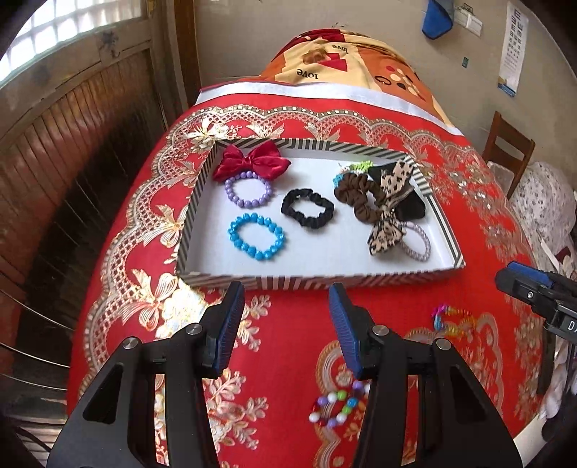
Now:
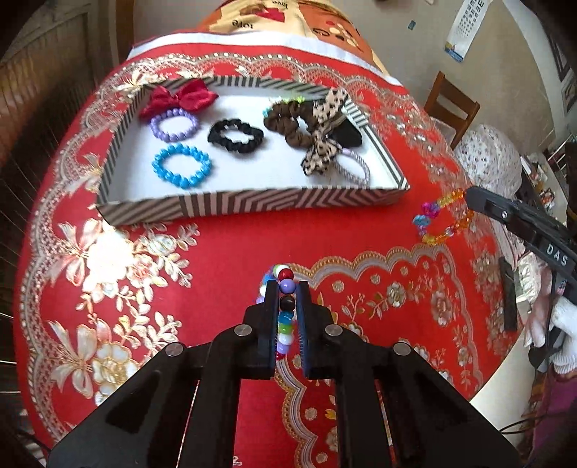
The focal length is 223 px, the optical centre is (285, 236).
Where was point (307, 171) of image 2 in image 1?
[373, 251]
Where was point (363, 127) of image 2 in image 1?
[427, 196]
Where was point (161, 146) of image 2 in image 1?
[235, 212]
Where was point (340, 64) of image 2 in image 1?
[404, 117]
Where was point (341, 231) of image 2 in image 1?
[397, 309]
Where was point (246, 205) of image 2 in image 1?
[315, 285]
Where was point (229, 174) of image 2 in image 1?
[302, 250]
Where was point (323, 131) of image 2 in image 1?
[389, 205]
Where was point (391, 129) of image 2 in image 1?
[453, 190]
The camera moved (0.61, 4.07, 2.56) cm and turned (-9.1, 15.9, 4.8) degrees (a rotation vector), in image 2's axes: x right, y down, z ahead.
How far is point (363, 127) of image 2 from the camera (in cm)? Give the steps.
In image 1: (427, 196)
Lens distortion: too large to triangulate
Depth ≈ 29.3 cm
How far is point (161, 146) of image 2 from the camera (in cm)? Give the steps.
In image 1: (235, 212)
Lens distortion: too large to triangulate
Depth ≈ 21.4 cm
